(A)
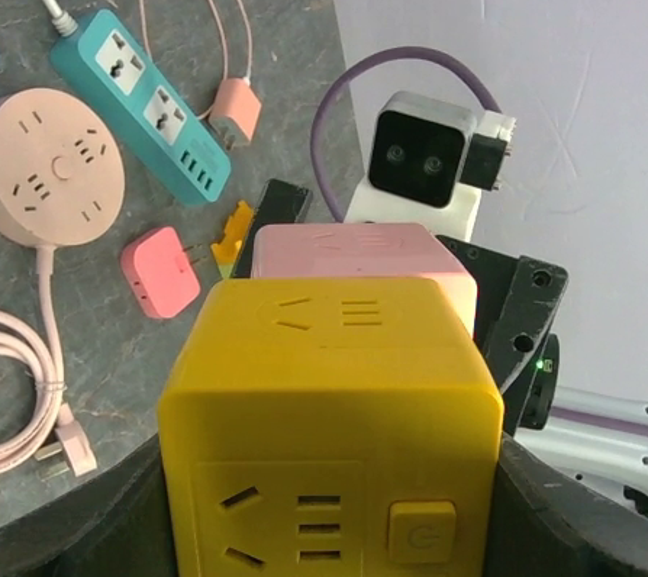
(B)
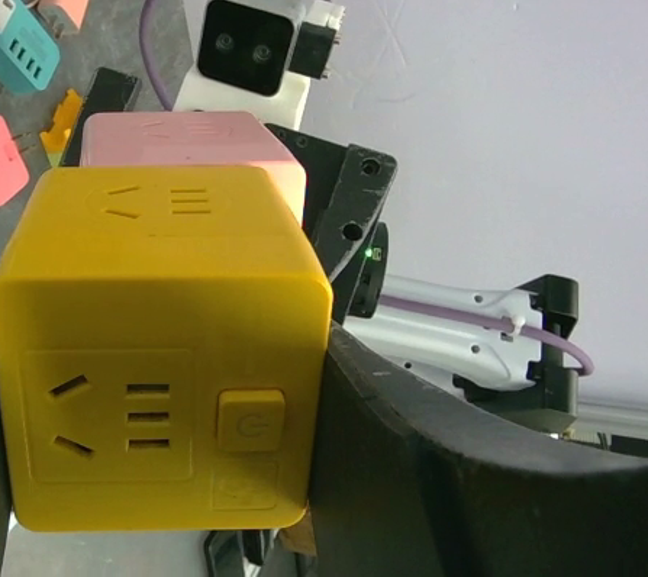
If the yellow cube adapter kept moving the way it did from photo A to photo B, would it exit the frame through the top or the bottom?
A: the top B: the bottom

A

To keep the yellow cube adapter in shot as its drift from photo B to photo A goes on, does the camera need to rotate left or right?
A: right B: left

A

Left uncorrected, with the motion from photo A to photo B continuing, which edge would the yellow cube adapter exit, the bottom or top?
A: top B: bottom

A

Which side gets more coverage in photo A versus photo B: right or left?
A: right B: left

B

